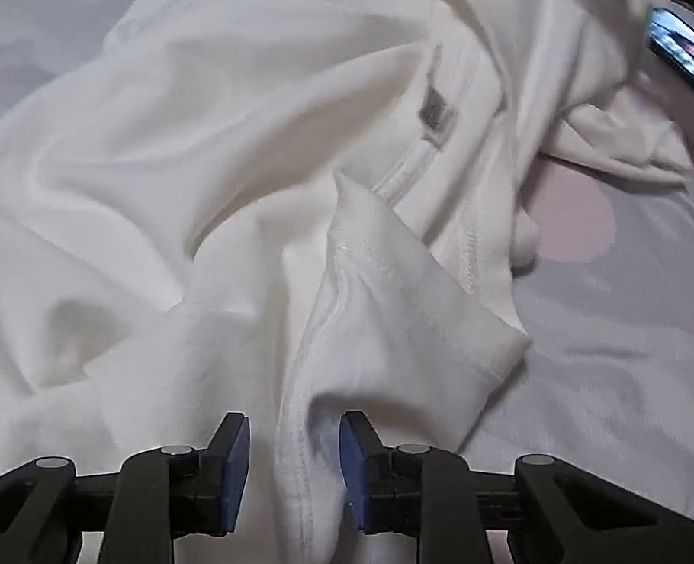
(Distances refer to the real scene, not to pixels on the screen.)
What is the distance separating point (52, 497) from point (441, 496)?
2.44 inches

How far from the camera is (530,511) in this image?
83mm

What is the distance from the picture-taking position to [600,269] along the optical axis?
237 mm

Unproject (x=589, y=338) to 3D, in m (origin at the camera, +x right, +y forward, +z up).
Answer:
(0.100, 0.220, -0.022)

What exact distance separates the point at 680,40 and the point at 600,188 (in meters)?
0.230

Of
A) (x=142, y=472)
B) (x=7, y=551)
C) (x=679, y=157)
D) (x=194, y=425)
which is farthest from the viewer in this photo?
(x=679, y=157)

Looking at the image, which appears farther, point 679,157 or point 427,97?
point 679,157

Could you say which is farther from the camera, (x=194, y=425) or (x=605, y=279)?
(x=605, y=279)

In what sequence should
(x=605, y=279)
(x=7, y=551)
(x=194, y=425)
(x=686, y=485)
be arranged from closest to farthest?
(x=7, y=551) → (x=194, y=425) → (x=686, y=485) → (x=605, y=279)

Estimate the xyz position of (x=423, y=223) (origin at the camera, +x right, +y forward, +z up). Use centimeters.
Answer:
(2.8, 20.6, 2.1)

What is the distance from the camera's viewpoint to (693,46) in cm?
36.8

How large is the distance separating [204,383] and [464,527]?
0.296 ft

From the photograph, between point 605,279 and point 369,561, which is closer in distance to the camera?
point 369,561

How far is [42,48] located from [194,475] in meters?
0.308

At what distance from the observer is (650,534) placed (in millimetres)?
66

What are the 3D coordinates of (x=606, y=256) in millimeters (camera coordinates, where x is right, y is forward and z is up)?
(118, 242, 12)

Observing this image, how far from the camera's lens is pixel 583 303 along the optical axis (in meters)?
0.228

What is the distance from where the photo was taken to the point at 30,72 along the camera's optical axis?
0.280 meters

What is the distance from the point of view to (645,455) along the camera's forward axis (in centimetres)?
19.6

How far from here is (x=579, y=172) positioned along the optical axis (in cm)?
26.7

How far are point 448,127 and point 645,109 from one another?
0.530ft

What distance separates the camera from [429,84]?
23.3 centimetres

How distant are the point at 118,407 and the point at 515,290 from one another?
0.158 meters
